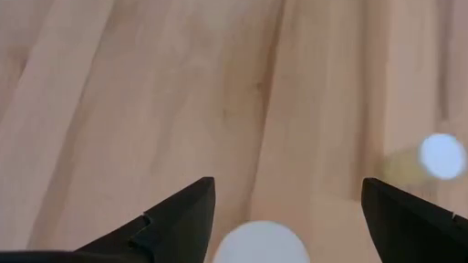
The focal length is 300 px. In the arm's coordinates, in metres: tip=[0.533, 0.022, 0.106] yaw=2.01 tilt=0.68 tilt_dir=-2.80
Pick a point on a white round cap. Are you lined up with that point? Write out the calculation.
White round cap: at (261, 259)
Going straight down, the gripper lands at: (267, 211)
Error right in the picture ~ -0.009 m
Error up in the picture ~ -0.028 m
Picture right, in the arm's axes = (cos(yaw), sin(yaw)) = (cos(2.01), sin(2.01)) = (-0.425, 0.905)
Picture up, in the arm's axes = (-sin(yaw), cos(yaw)) = (-0.905, -0.425)
Move = error right * picture right + error up * picture up = -0.009 * (-0.425, 0.905) + (-0.028) * (-0.905, -0.425) = (0.029, 0.004) m
Goal = tip + move = (0.533, 0.022) + (0.029, 0.004) = (0.562, 0.026) m
Length of the move = sqrt(0.029**2 + 0.004**2) = 0.029 m
Lined up (within 0.02 m)? 0.029 >= 0.02, so no
